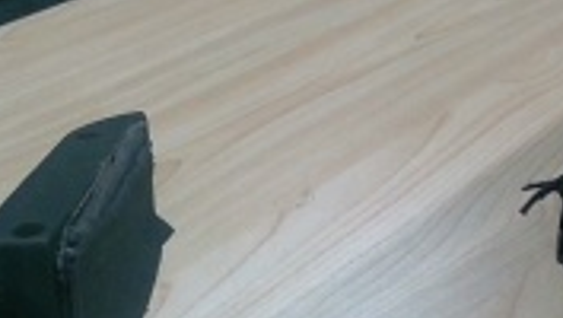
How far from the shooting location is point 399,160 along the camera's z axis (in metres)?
0.350

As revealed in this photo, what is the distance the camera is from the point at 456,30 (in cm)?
43.4

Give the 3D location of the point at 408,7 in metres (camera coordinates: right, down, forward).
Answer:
(0.084, -0.099, 0.455)

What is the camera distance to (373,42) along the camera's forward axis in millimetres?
426

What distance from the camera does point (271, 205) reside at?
33.0cm

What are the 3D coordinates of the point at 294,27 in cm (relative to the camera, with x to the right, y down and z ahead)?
(0.9, -8.4, 44.2)

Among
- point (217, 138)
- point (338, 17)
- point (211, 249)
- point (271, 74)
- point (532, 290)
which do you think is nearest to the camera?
point (532, 290)

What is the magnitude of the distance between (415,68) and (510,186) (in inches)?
4.09

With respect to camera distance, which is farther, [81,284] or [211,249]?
[211,249]

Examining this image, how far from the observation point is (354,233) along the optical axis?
1.037 ft

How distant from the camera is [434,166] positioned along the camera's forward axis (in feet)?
1.133

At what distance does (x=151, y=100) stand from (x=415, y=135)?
0.485 feet

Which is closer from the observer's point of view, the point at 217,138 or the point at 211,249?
the point at 211,249

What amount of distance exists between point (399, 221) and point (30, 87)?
0.227 m

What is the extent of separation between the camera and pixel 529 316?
0.279 metres

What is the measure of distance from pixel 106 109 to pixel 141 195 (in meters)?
0.303

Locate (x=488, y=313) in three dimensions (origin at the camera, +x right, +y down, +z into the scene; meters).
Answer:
(0.086, 0.064, 0.282)

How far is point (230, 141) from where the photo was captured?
36.5 centimetres

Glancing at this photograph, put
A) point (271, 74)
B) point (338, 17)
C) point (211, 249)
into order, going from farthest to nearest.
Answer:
point (338, 17) → point (271, 74) → point (211, 249)

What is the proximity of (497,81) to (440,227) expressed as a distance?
0.399 feet

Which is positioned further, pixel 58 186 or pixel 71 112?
pixel 71 112

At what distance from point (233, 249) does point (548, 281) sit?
0.454 ft

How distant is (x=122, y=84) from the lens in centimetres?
40.3
